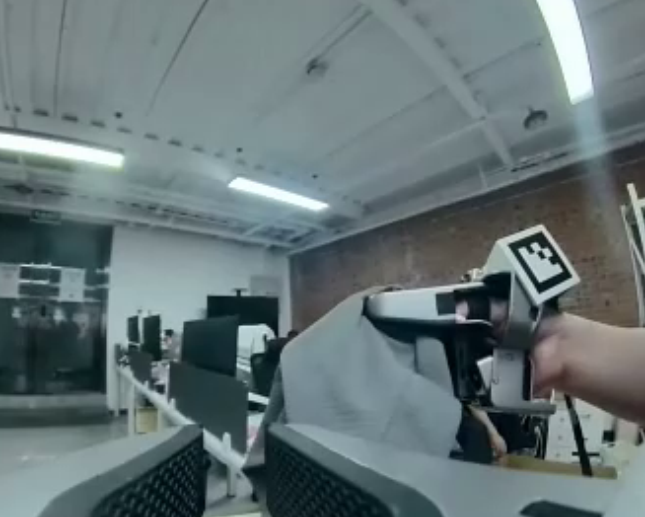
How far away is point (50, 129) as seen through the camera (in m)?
1.744

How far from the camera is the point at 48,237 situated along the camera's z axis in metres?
2.943

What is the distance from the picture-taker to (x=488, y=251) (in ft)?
11.497

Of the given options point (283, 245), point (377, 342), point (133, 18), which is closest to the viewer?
point (377, 342)

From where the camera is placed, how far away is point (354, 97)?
238.2 centimetres

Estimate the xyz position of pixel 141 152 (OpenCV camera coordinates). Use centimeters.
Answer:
(-160.0, -101.5, 232.7)

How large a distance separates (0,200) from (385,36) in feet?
14.222

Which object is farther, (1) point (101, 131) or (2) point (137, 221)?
(2) point (137, 221)

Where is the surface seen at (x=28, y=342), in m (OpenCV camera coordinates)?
(-3.666, 1.064, 2.523)

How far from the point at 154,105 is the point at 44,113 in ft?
3.220

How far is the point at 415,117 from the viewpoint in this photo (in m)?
2.700

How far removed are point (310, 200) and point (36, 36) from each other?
9.384ft

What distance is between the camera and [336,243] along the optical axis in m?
5.032

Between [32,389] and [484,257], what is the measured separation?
5851 mm

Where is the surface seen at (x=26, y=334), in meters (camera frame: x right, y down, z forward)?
(-3.692, 0.957, 2.524)

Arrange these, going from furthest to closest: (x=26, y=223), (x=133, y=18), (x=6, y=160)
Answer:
(x=26, y=223) > (x=6, y=160) > (x=133, y=18)

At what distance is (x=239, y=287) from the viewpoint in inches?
192.77

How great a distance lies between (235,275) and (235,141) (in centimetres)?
268.1

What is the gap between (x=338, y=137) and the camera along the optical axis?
289.2 cm

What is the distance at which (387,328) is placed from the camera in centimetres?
27.4

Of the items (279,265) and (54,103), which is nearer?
(54,103)

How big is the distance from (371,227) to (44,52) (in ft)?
13.932
